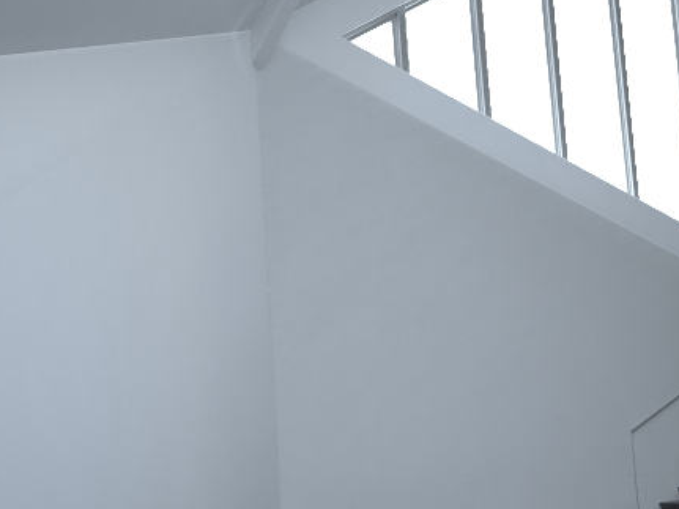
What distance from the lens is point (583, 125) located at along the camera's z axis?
19.2m

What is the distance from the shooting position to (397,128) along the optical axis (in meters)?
16.7

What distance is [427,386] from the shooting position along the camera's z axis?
16.3 meters

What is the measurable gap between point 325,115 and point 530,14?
14.2ft

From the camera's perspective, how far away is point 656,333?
1848 cm

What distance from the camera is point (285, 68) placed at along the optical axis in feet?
52.4

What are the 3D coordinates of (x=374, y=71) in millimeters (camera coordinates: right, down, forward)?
(416, -2181, 16633)

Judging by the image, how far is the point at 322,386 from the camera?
15555 millimetres

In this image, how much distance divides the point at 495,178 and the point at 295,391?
13.1 feet

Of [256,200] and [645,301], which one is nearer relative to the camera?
[256,200]

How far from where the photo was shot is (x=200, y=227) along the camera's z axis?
13494 mm

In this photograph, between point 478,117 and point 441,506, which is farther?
point 478,117

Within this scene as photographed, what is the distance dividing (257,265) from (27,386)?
5.49 meters

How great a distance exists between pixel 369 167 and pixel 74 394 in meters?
6.63

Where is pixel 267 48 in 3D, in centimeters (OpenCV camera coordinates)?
(-80, -229, 1551)

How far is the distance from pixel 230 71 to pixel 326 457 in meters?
4.34

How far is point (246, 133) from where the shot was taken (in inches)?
597

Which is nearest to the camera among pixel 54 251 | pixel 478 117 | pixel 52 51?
pixel 54 251

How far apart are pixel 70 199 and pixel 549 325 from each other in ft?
27.2

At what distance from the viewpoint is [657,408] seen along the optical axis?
18.3 meters

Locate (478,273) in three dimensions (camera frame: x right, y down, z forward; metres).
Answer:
(1.69, 0.23, 17.01)

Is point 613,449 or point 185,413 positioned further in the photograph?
point 613,449

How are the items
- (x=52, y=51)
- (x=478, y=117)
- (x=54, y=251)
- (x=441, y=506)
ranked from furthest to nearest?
(x=478, y=117), (x=441, y=506), (x=52, y=51), (x=54, y=251)
